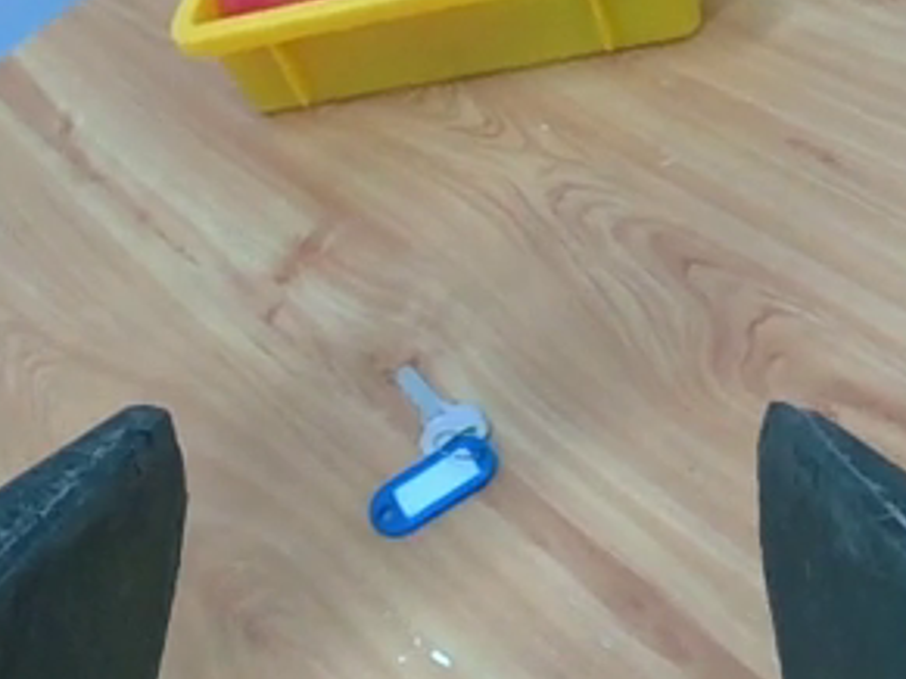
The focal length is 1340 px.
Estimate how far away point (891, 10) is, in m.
0.548
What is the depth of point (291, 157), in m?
0.624
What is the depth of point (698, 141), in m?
0.535
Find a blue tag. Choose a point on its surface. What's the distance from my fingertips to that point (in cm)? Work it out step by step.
Where the fingertips would meet: at (418, 447), depth: about 14.9 cm
Blue tag: at (453, 471), depth: about 46.3 cm
Forward = object depth - fingertip depth = 46.3 - 14.9 = 31.4 cm
Right of the fingertips: about -0.1 cm
Down from the fingertips: about 4.7 cm
Straight-line distance = sqrt(forward^2 + right^2 + down^2) = sqrt(31.4^2 + (-0.1)^2 + 4.7^2) = 31.7 cm
